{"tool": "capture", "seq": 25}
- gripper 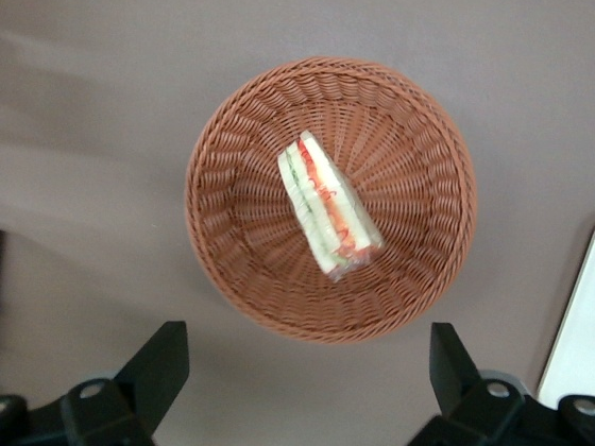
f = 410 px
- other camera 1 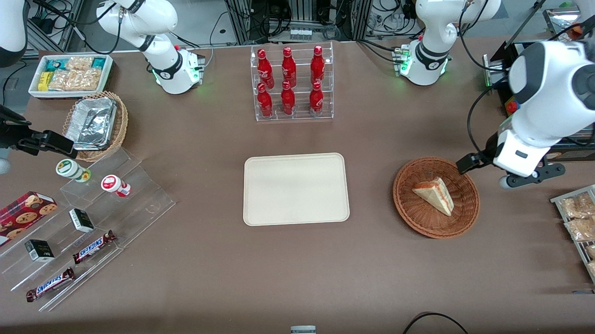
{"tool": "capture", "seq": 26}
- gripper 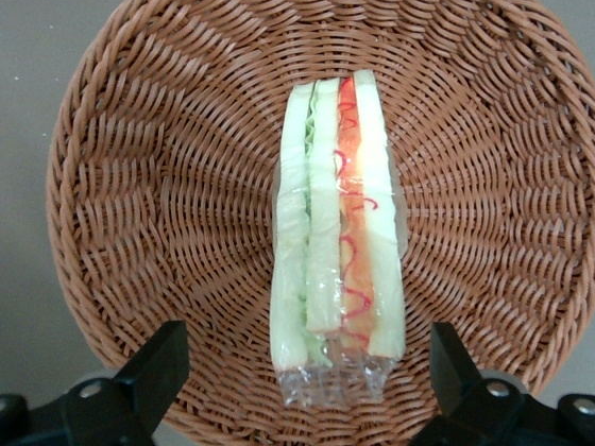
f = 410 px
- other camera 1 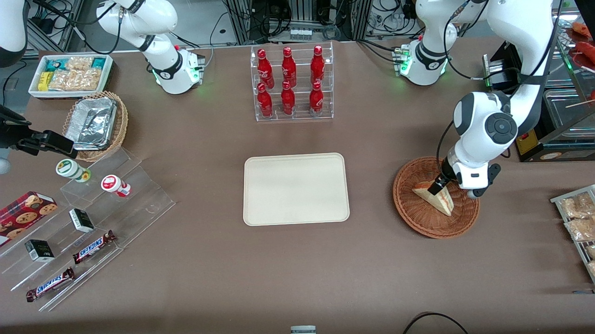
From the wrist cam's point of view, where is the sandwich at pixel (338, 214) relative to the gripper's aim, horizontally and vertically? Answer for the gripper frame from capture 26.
Right: 1.0 centimetres, up: 4.4 centimetres.
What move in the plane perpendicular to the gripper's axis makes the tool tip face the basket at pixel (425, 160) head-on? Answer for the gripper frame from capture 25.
Right: 10.2 centimetres, up: 4.5 centimetres.
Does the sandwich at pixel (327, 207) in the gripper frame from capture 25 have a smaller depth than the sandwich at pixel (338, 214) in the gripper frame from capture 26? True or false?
False.
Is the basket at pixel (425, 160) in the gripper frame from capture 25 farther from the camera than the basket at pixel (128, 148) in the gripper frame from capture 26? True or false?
True.
